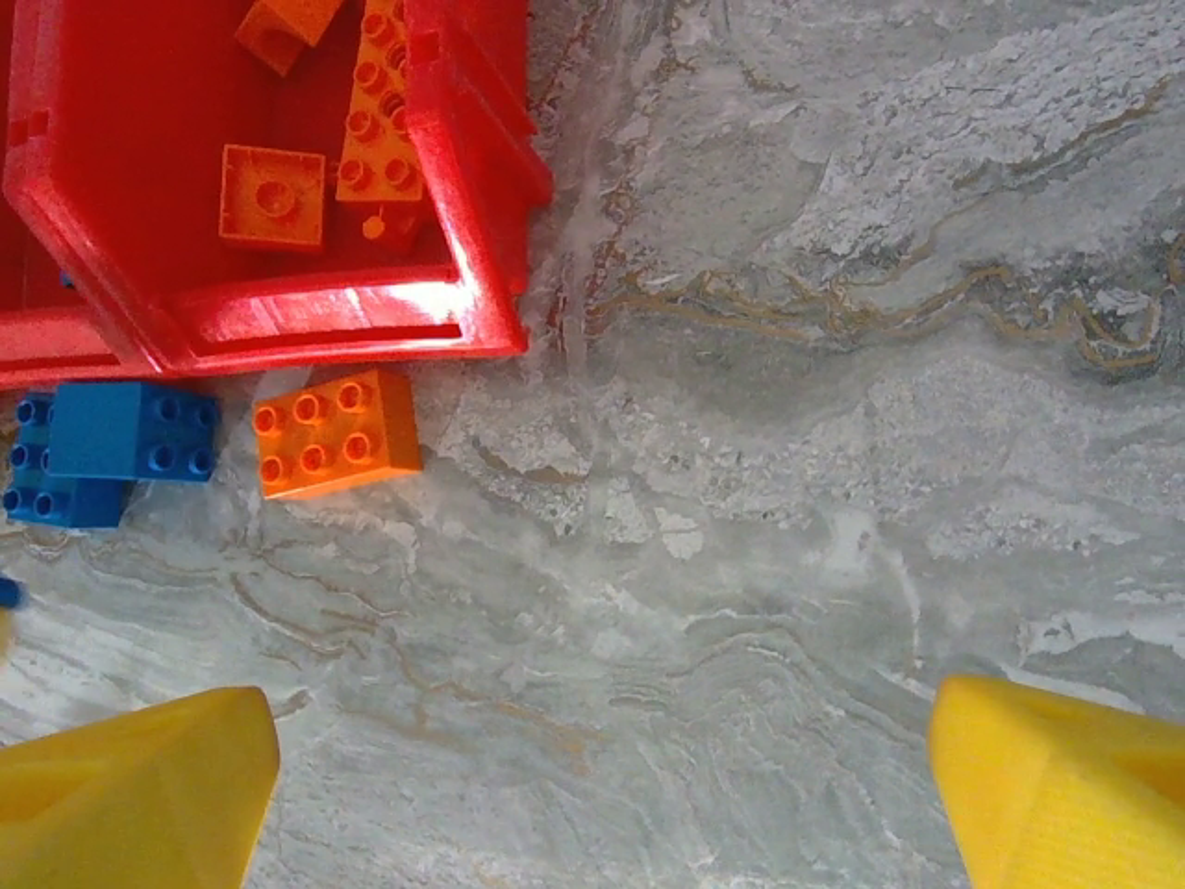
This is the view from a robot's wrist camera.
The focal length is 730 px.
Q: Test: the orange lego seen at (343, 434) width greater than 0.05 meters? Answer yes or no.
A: No
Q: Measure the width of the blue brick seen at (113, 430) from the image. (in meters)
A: 0.031 meters
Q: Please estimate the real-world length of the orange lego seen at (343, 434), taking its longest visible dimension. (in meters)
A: 0.051 meters
